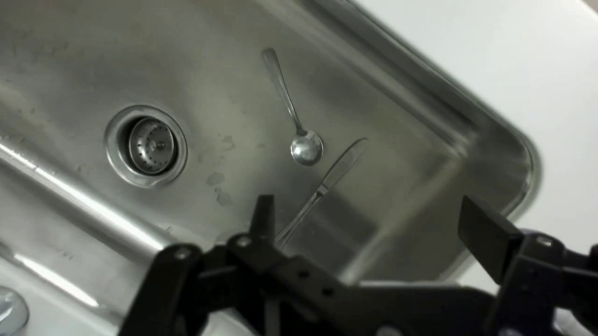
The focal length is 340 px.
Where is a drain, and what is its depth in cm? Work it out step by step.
Pixel: (144, 139)
Opposite edges: (132, 106), (158, 184)
Size in pixels = sqrt((158 - 132)^2 + (184 - 106)^2) = 82 px
Physical size: about 11.3 cm
Depth = focal length * physical size / size in pixels = 340 * 11.3 / 82 = 46.9 cm
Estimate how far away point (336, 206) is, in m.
0.475
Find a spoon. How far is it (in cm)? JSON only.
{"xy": [306, 145], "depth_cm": 45.6}
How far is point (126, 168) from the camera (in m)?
0.487
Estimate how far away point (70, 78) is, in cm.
45.8
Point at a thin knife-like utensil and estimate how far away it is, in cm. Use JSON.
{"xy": [347, 159], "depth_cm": 45.6}
